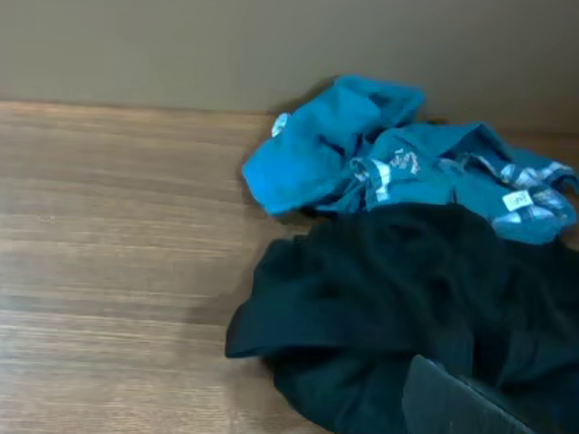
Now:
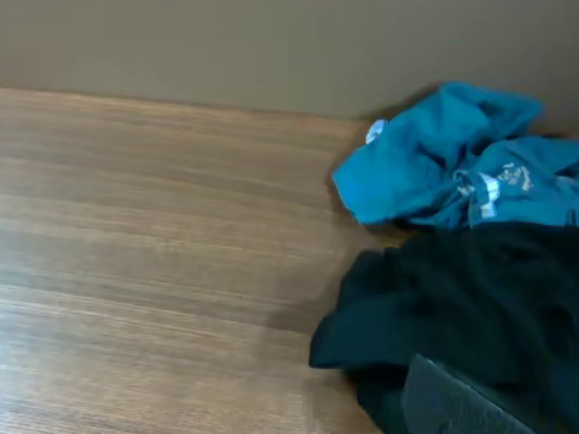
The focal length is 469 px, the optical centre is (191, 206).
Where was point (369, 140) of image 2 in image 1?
[275, 133]
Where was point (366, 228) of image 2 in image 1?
[275, 218]
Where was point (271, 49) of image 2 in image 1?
[174, 48]
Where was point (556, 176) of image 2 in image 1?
[439, 159]
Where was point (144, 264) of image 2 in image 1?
[59, 271]
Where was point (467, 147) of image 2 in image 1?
[362, 136]
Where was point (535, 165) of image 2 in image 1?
[420, 149]
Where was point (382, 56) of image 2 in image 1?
[280, 53]
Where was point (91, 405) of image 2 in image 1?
[9, 422]
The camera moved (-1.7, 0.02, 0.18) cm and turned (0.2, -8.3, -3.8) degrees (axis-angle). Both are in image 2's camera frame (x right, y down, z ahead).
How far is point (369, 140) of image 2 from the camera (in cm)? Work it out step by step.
Same point in image 1: (275, 133)
Lens distortion: small
With the camera's turn undone = (275, 133) rotated by (-0.2, 8.3, 3.8) degrees = (352, 140)
Shift in x = 352 - 369 = -17 px
Pixels from centre = 352 - 191 = 161 px
Depth = (focal length · move right - pixels from centre · move ahead) / shift = (469 · (-1.7) - 161 · 0.18) / (-17) = (-797.3 - 28.98) / (-17) = -826.28 / (-17) = 48.6 cm
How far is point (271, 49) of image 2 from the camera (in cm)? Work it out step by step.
Same point in image 1: (174, 48)
Lens distortion: small
With the camera's turn undone = (174, 48) rotated by (-0.2, 8.3, 3.8) degrees = (253, 50)
Shift in x = 253 - 271 = -18 px
Pixels from centre = 253 - 191 = 62 px
Depth = (focal length · move right - pixels from centre · move ahead) / shift = (469 · (-1.7) - 62 · 0.18) / (-18) = (-797.3 - 11.16) / (-18) = -808.46 / (-18) = 44.9 cm
